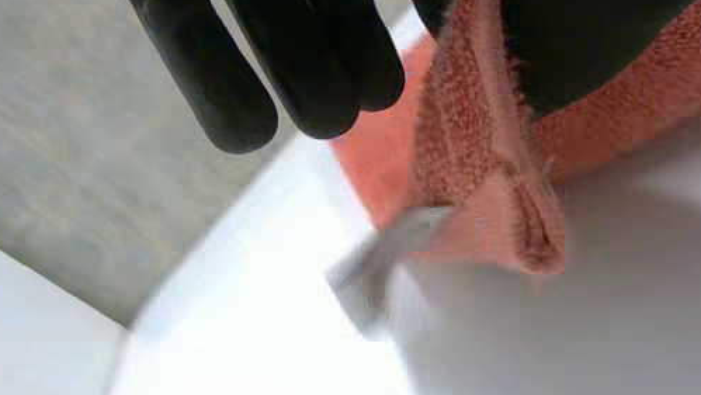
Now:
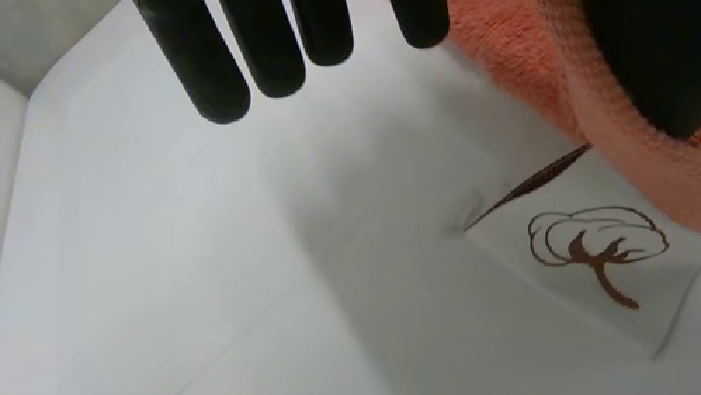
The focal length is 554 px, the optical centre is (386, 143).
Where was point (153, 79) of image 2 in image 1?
[239, 328]
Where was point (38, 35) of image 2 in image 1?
[142, 261]
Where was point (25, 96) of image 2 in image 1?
[126, 328]
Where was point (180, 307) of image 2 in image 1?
out of view
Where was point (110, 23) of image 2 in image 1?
[210, 242]
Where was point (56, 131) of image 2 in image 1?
[141, 386]
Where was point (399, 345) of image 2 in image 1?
out of view
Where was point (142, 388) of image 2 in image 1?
out of view
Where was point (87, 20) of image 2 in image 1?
[190, 239]
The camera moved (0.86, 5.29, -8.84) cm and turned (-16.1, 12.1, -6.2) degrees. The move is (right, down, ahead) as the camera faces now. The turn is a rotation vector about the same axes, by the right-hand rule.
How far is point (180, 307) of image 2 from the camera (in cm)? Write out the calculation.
Match in image 1: out of view, so can't triangulate
Depth ≈ 22.8 cm
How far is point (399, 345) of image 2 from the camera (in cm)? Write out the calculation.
Match in image 1: out of view, so can't triangulate
Depth ≈ 15.8 cm
